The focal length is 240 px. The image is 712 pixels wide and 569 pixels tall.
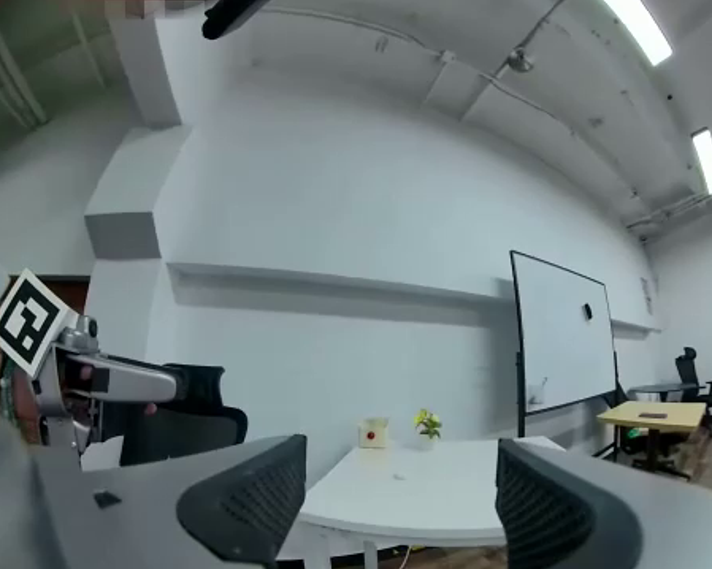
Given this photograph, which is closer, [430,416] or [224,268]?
[430,416]

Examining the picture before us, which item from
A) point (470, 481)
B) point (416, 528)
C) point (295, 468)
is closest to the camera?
point (295, 468)

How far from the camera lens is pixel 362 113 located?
5.145 feet

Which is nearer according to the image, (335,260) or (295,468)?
(295,468)

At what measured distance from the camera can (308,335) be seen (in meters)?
1.144

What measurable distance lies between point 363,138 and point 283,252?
0.948 m

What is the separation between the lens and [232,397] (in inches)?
38.80

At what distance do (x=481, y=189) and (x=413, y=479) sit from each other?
182.8cm

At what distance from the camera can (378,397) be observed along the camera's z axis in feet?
3.620

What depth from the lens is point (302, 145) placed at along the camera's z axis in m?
1.356

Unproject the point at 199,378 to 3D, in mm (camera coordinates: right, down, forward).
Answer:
(-559, 301, 747)

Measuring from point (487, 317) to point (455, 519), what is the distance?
129.2 cm

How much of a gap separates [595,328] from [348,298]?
183.1 cm

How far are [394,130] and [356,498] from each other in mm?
1979

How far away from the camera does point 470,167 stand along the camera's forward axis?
1643mm

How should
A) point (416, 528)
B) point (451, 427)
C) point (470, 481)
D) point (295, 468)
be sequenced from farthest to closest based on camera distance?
point (451, 427) > point (470, 481) > point (416, 528) > point (295, 468)

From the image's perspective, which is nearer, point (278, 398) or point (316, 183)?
point (278, 398)

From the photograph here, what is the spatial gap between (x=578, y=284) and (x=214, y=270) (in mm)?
2282

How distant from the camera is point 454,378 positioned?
1212 millimetres

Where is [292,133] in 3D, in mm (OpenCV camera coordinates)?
(-400, -903, 1372)

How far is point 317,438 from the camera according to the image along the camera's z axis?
98.8 cm

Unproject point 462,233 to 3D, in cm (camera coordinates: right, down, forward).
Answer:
(64.2, -33.0, 138.6)

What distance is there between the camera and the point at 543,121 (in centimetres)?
167.7
